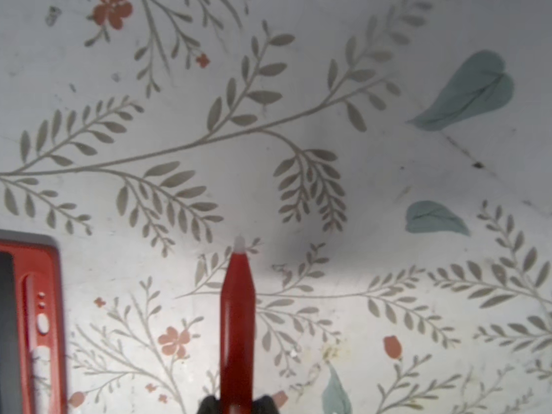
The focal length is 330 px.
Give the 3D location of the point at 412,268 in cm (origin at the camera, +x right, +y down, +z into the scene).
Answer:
(4.9, 2.1, 12.6)

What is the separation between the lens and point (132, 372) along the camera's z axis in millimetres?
128

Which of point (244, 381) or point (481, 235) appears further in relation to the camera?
point (481, 235)

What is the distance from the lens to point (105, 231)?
0.387 feet

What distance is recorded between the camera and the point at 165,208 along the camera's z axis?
0.386ft

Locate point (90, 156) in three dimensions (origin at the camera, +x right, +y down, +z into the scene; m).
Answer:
(-0.066, -0.017, 0.113)

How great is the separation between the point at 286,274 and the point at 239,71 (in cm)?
6.8

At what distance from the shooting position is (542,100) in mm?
118

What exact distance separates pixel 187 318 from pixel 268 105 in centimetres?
8.0

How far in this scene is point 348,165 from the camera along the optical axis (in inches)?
4.66

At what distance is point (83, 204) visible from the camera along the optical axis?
116 millimetres

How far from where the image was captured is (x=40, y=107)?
4.30 inches

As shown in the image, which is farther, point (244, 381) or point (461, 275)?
point (461, 275)

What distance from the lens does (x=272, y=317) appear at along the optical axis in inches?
4.99

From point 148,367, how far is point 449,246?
12.3 centimetres

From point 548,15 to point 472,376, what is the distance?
0.386 feet

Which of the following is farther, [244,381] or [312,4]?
[312,4]
